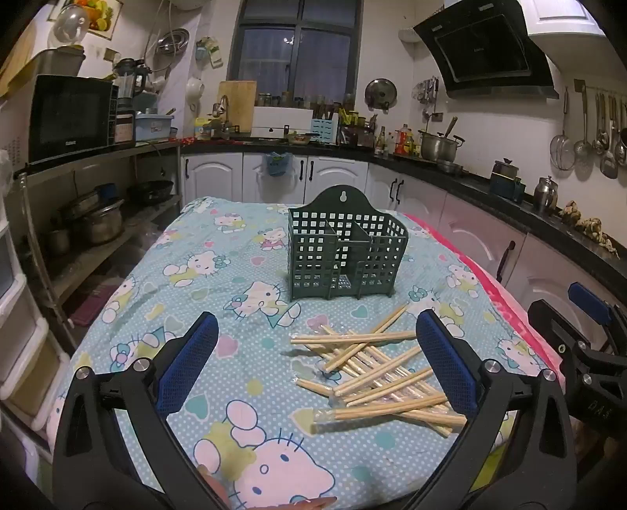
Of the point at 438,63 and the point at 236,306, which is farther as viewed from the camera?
the point at 438,63

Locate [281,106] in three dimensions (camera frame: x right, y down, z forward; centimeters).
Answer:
(-26.5, -120.6, 177.3)

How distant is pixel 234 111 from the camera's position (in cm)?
165.3

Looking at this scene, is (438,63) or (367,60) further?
(367,60)

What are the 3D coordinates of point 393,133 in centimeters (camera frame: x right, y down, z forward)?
(65.0, -94.7, 172.2)

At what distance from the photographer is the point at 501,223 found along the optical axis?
528 millimetres

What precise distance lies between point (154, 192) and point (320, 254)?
1247 millimetres

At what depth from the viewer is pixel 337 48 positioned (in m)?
1.634

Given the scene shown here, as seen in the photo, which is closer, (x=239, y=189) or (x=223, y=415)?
(x=223, y=415)

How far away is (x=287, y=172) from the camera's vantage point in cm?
146.7

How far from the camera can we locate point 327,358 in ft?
0.848

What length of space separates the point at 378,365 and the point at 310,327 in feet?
0.332

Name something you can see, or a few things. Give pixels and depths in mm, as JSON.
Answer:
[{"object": "patterned tablecloth", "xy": [220, 274], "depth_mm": 391}]

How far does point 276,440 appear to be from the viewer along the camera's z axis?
0.533 feet

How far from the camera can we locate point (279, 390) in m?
0.213

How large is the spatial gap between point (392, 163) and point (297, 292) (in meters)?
1.086

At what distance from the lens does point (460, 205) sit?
27.97 inches

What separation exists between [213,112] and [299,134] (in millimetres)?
674
